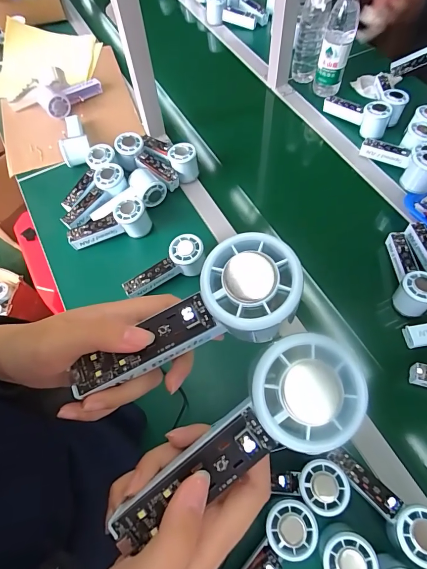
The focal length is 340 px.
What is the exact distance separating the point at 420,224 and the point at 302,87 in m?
0.489

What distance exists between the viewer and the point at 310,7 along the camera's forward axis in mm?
728

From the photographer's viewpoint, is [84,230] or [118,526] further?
[84,230]

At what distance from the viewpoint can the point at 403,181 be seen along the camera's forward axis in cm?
64.7

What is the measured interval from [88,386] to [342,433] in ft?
0.477

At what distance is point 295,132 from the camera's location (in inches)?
36.26

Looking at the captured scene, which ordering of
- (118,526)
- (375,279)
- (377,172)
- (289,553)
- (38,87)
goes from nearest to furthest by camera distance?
(118,526)
(289,553)
(377,172)
(38,87)
(375,279)

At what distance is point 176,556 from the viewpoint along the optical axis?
0.153 meters

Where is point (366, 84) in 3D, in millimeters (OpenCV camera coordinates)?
(375, -490, 829)

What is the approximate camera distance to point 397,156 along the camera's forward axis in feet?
2.256

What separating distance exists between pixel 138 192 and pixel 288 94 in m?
0.461

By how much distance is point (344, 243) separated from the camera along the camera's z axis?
1.121 metres

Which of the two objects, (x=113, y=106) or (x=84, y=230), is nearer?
(x=84, y=230)

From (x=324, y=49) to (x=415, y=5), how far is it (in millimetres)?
515

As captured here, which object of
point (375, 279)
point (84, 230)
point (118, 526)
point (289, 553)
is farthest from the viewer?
point (375, 279)

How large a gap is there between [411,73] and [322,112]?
265 millimetres

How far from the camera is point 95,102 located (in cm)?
82.6

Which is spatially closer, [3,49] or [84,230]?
[84,230]

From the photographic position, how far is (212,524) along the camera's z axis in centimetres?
18.1

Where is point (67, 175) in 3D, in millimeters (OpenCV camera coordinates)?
(-316, -236, 747)

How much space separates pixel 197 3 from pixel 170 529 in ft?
4.432

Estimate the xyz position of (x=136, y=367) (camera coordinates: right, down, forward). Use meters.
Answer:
(-0.046, 0.050, 0.209)

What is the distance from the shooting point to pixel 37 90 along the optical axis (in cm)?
82.1
